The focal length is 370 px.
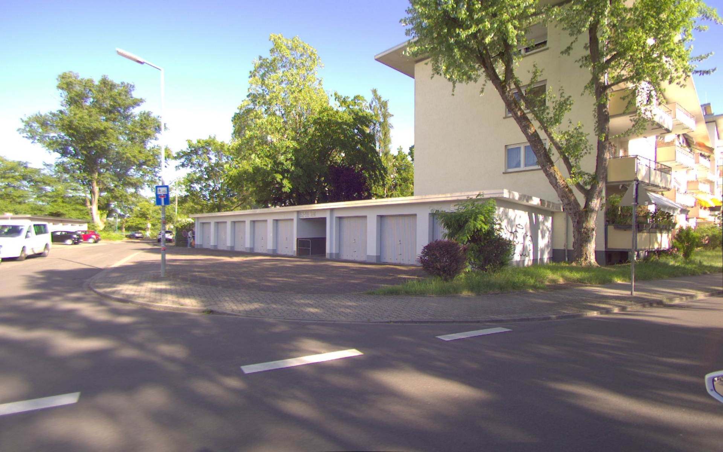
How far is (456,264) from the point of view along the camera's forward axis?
9.76m

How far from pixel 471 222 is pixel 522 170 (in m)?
9.86

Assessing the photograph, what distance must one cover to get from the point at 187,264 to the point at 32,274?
15.1 ft

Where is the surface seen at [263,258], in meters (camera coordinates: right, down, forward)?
(-5.12, 1.45, 18.88)

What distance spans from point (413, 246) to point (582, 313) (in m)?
8.83

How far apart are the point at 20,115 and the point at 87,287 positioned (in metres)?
58.7

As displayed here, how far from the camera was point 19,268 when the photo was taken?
42.0ft

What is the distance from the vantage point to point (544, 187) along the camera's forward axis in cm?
1775

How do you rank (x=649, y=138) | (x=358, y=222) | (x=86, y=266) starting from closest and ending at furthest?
(x=86, y=266)
(x=358, y=222)
(x=649, y=138)

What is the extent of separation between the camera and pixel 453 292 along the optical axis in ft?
29.3

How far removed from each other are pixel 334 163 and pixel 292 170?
6.02 meters

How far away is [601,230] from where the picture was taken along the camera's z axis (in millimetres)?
16228

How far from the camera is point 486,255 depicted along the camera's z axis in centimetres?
1114

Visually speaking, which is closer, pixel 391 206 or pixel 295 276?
pixel 295 276

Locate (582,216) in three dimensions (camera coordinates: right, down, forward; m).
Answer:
(8.55, -0.46, 14.53)

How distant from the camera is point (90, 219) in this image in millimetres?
54411

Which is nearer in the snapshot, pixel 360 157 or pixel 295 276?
pixel 295 276

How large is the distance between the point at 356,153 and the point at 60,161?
156ft

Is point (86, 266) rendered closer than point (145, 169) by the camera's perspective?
Yes

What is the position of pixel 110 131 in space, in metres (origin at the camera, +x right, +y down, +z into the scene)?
(-34.77, -12.82, 50.89)

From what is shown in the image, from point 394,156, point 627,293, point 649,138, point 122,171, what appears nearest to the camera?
point 627,293

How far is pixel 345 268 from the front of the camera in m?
13.9

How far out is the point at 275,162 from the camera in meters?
33.2
